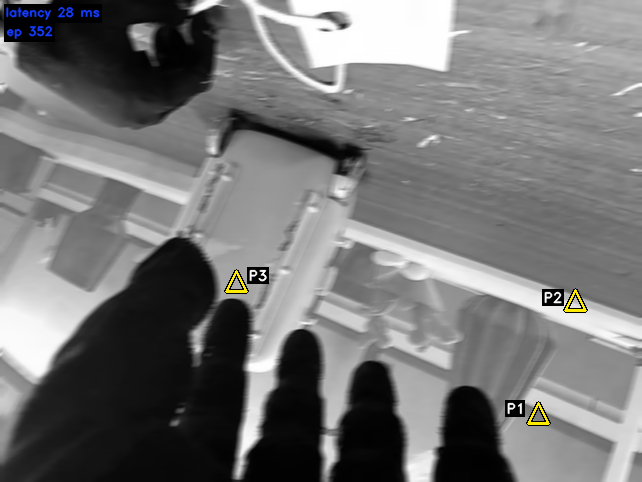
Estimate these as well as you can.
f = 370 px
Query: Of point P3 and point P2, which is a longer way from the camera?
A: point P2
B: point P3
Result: A: point P2
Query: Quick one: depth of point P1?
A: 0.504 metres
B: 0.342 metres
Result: A: 0.504 metres
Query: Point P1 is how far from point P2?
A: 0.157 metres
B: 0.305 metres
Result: A: 0.157 metres
